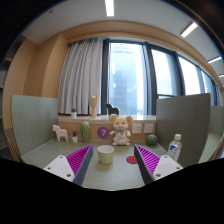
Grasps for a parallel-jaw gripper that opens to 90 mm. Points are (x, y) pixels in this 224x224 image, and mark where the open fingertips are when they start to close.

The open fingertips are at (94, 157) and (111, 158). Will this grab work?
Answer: No

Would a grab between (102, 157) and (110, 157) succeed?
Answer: No

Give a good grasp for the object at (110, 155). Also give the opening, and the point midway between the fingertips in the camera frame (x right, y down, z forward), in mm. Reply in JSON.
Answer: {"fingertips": [[97, 156], [113, 156]], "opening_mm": 90, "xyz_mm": [-36, 243, 428]}

